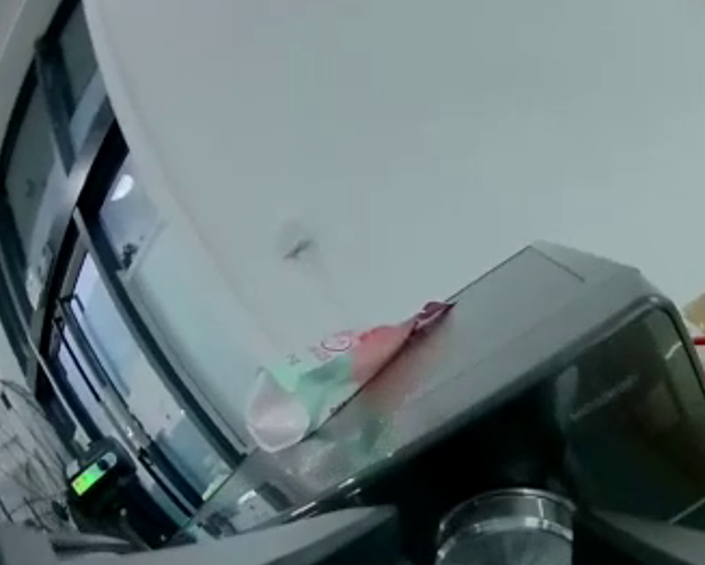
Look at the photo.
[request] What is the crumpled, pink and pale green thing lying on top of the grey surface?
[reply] A crumpled wrapper or bag
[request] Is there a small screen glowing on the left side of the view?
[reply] Yes, a small screen is lit up on a dark device at the lower left.
[request] what depth is the spot @ (509, 555) at
Use meters. Answer in JSON.
[reply] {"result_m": 0.077}
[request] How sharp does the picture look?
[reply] It is rather soft and blurry, with little fine detail.
